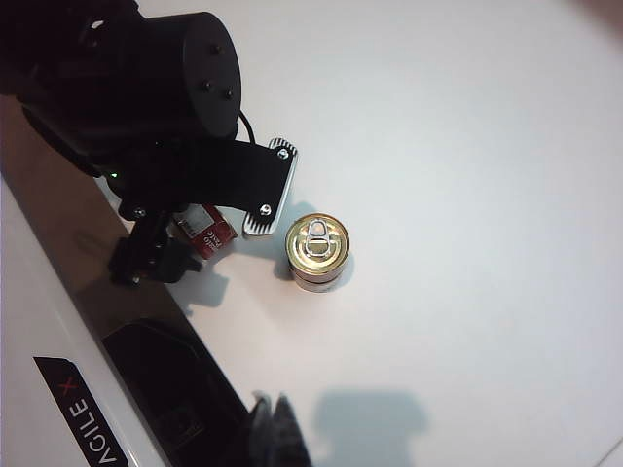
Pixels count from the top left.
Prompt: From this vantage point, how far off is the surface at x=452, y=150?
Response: ~48.1 cm.

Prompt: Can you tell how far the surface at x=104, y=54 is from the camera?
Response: ~20.4 cm.

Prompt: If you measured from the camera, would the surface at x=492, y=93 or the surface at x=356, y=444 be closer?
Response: The surface at x=356, y=444.

